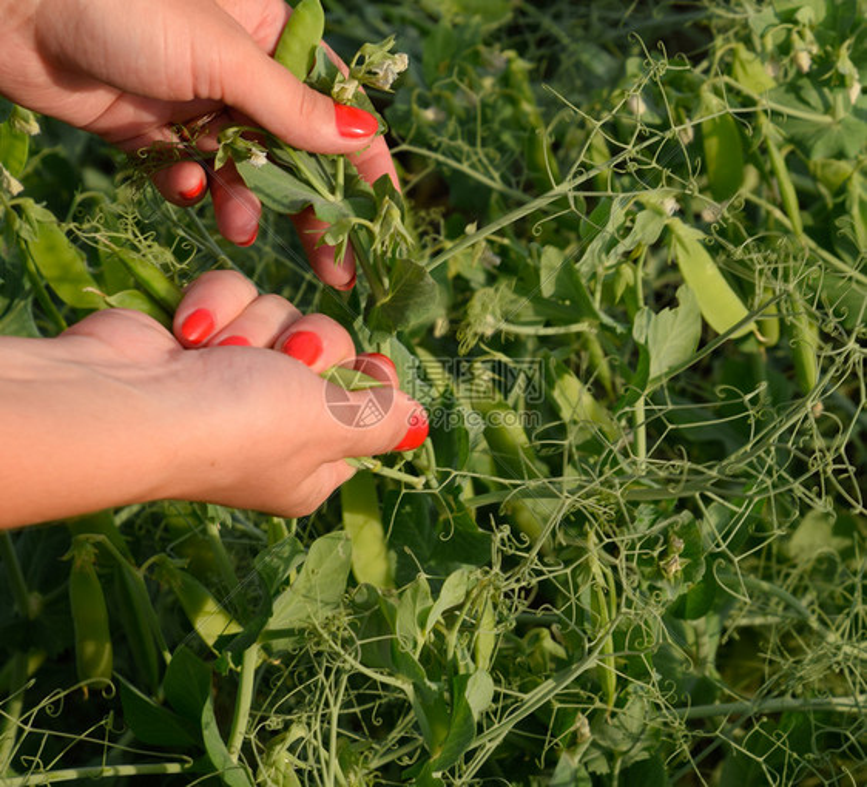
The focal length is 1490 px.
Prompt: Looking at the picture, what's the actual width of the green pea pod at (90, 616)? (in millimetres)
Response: 15 mm

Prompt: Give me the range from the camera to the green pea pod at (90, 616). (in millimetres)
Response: 637 mm

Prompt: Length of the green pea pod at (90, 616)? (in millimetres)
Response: 65 mm

